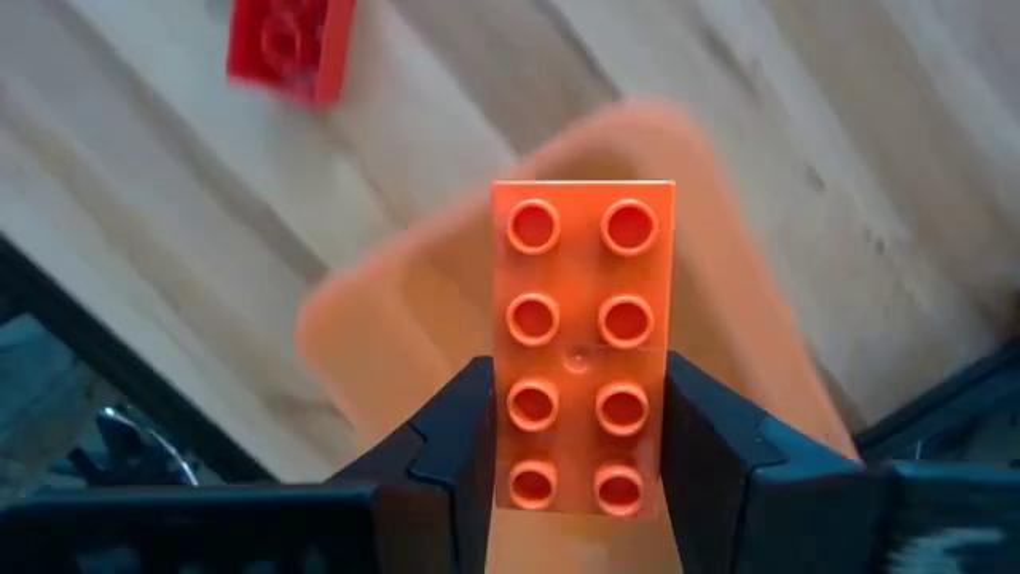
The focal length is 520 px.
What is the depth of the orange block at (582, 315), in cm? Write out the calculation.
Actual size ≈ 5.9 cm
Opposite edges: (582, 182), (582, 512)
Apparent size = 512 - 182 = 330 px
Depth = focal length · actual size / apparent size = 520 · 5.9 / 330 = 9.3 cm
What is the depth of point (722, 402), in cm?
8.2
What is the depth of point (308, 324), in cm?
22.0
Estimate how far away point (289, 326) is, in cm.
22.1
